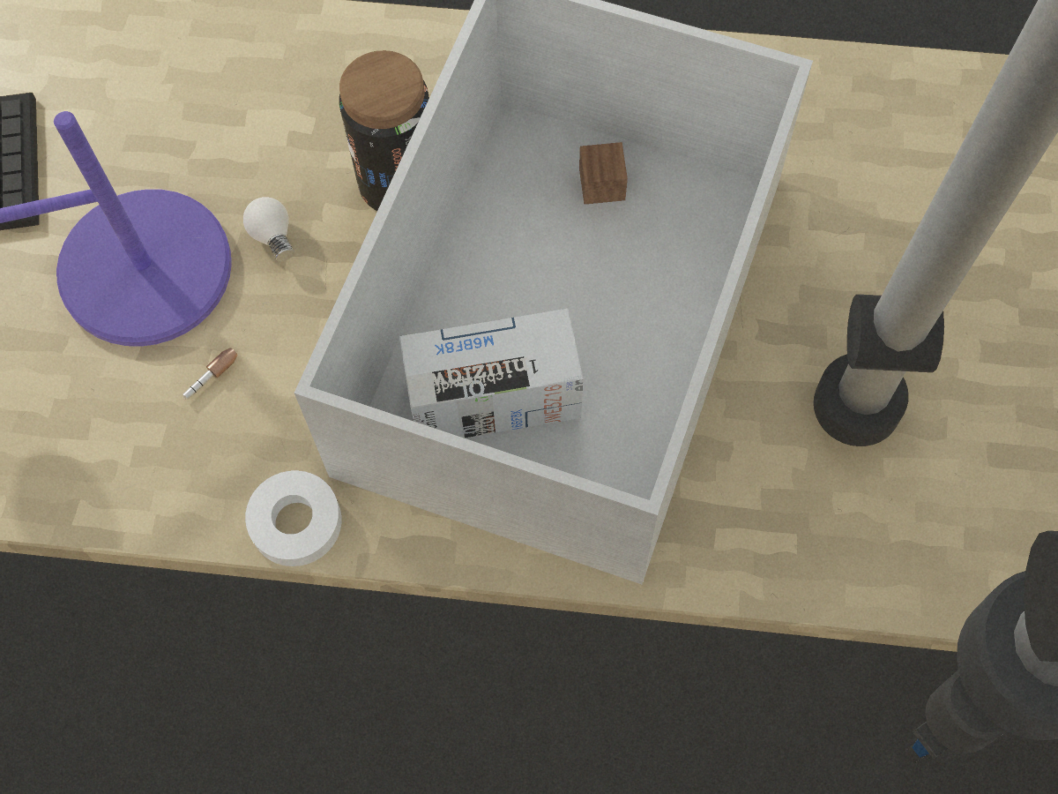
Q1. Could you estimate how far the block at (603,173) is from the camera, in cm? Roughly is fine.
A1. Somewhere near 120cm.

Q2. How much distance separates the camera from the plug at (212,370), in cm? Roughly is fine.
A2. Estimated at 116cm.

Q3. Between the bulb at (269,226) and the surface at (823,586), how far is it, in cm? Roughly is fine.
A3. Around 53cm, point to point.

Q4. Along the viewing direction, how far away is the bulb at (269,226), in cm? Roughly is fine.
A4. Estimated at 119cm.

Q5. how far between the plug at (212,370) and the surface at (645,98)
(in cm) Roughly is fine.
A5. It comes to 42cm.

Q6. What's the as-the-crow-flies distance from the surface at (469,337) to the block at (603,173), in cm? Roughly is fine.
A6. The distance is about 21cm.

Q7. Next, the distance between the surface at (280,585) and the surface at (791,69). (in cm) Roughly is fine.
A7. Just about 119cm.

